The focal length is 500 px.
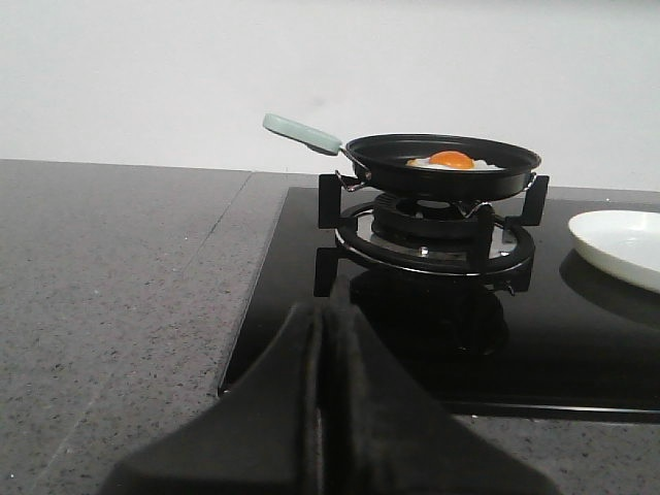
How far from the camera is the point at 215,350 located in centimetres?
29.5

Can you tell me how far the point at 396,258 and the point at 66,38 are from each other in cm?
55.5

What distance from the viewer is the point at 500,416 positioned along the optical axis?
0.821ft

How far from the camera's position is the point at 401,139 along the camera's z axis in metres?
0.518

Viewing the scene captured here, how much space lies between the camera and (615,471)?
220mm

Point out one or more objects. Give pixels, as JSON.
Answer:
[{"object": "black pan", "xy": [444, 167]}]

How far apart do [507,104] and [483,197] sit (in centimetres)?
37.9

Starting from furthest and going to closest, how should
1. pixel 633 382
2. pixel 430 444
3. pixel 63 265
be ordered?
pixel 63 265 → pixel 633 382 → pixel 430 444

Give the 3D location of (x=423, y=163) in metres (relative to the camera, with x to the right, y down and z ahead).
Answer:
(0.084, -0.056, 0.462)

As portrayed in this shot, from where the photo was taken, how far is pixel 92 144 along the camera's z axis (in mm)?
722

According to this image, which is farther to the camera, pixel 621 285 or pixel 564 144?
pixel 564 144

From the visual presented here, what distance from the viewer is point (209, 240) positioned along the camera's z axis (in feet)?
1.518

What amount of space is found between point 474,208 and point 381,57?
363 mm

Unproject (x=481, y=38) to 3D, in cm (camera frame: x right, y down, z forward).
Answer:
(19.9, -24.7, 67.5)

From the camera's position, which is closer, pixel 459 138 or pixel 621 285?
pixel 621 285

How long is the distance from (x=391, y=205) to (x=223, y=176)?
0.323m

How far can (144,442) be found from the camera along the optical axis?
0.735ft

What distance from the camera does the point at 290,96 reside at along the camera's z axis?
70.0cm
